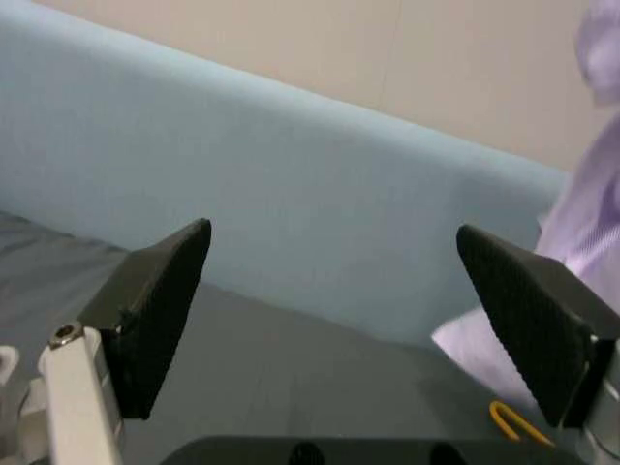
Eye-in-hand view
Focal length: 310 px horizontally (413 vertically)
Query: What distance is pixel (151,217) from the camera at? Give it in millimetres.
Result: 719 mm.
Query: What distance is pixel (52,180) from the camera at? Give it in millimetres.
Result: 719 mm.
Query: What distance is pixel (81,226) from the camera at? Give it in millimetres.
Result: 733 mm.
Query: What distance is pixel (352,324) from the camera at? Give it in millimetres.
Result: 733 mm.
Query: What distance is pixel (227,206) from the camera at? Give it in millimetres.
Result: 706 mm.
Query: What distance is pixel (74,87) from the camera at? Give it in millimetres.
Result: 681 mm.
